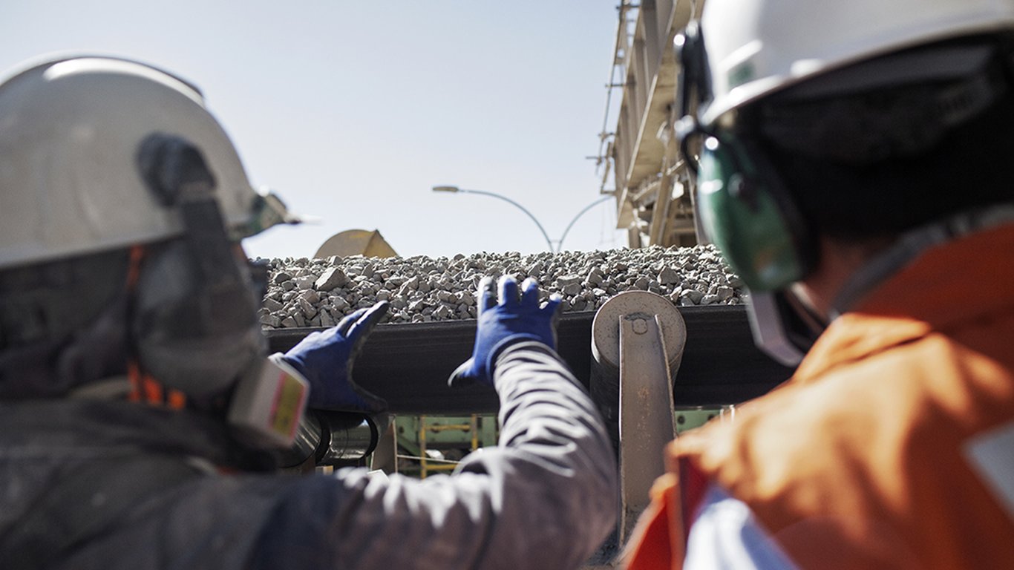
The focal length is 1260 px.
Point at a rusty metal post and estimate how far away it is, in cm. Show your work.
Position in the image: (638, 389)
Edges: (622, 542), (638, 291)
Size in the image = √((638 − 622)² + (542 − 291)²) = 252 px
Actual size ≈ 60.9 cm
Depth = focal length × actual size / size in the image = 1260 × 60.9 / 252 = 304.5 cm
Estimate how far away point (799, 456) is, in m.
1.502
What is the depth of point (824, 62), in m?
1.618
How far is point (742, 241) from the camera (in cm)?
167.5
